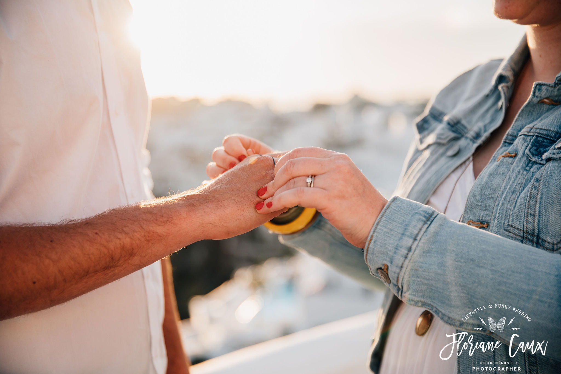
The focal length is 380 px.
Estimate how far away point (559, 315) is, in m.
0.337
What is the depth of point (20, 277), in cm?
31.2
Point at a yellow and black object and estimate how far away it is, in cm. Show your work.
Location: (292, 220)
Endpoints: (267, 228), (318, 212)
Size in pixels = sqrt((318 - 267)^2 + (228 - 212)^2) = 53 px
Real size: about 8.3 cm
Distance = focal length * real size / size in pixels = 380 * 8.3 / 53 = 59.5 cm
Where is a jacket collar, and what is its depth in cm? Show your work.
Location: (512, 65)
Endpoints: (492, 87), (528, 49)
Size in pixels = sqrt((528 - 492)^2 + (87 - 49)^2) = 52 px
Real size: about 7.2 cm
Distance = focal length * real size / size in pixels = 380 * 7.2 / 52 = 52.6 cm
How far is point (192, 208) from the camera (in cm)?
39.2
